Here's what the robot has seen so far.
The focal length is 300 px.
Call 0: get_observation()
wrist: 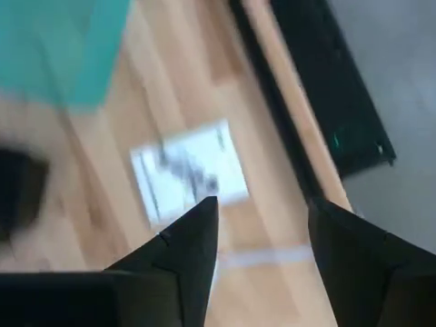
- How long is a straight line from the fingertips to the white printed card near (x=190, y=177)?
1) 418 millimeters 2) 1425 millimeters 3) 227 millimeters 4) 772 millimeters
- 3) 227 millimeters
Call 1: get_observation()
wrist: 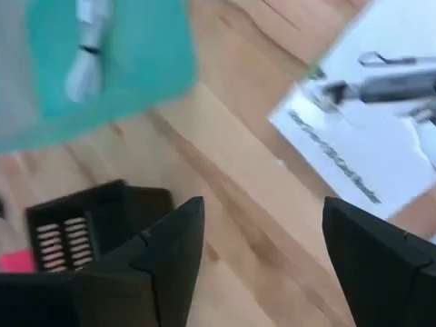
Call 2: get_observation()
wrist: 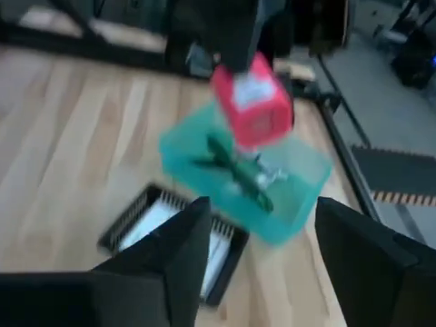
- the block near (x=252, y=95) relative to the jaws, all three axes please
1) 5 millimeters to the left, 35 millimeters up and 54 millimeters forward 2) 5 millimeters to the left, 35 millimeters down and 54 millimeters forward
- 1) 5 millimeters to the left, 35 millimeters up and 54 millimeters forward
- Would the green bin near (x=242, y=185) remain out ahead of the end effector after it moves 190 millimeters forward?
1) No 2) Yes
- 2) Yes
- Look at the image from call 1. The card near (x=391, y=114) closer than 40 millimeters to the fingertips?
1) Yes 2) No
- 2) No
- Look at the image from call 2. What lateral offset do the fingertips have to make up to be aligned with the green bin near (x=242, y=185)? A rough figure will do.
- 7 millimeters to the left
